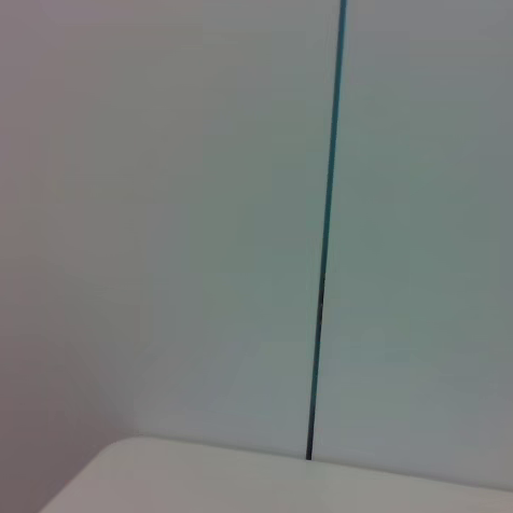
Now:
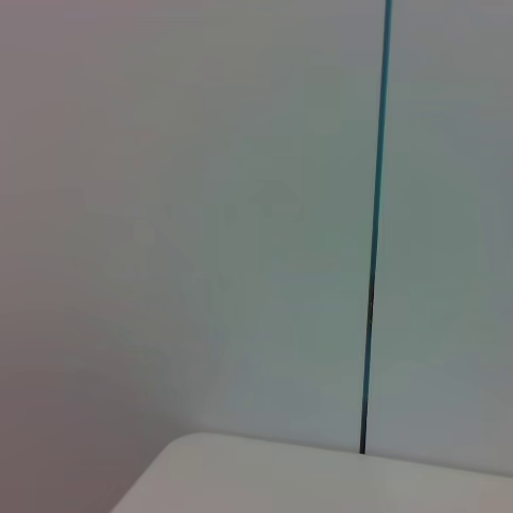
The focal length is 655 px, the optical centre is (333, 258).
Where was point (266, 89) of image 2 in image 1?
[221, 81]
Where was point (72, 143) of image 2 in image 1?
[17, 129]
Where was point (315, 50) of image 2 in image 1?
[272, 43]
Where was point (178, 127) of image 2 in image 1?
[129, 116]
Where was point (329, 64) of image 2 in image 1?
[285, 58]
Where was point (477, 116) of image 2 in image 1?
[432, 117]
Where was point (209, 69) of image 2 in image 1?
[164, 58]
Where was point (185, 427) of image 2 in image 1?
[124, 430]
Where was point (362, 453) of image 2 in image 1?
[308, 458]
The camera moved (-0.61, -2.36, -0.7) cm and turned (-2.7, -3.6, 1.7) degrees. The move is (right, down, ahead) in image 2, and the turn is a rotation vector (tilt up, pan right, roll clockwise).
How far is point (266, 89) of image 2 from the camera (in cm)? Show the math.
Same point in image 1: (221, 81)
Lens distortion: small
Corrected for the turn = (221, 81) rotated by (2.7, 3.6, -1.7) degrees = (256, 52)
Disparity in y = 52 - 89 = -37 px
Pixels from centre = 52 - 258 = -206 px
Depth = (focal length · move down - pixels from centre · move ahead) / disparity = (655 · (-2.36) - (-206) · (-0.7)) / (-37) = (-1545.8 - 144.2) / (-37) = -1690 / (-37) = 45.7 cm
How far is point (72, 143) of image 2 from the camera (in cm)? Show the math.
Same point in image 1: (17, 129)
Lens distortion: small
Corrected for the turn = (17, 129) rotated by (2.7, 3.6, -1.7) degrees = (59, 109)
Disparity in y = 109 - 143 = -34 px
Pixels from centre = 109 - 258 = -149 px
Depth = (focal length · move down - pixels from centre · move ahead) / disparity = (655 · (-2.36) - (-149) · (-0.7)) / (-34) = (-1545.8 - 104.3) / (-34) = -1650.1 / (-34) = 48.5 cm
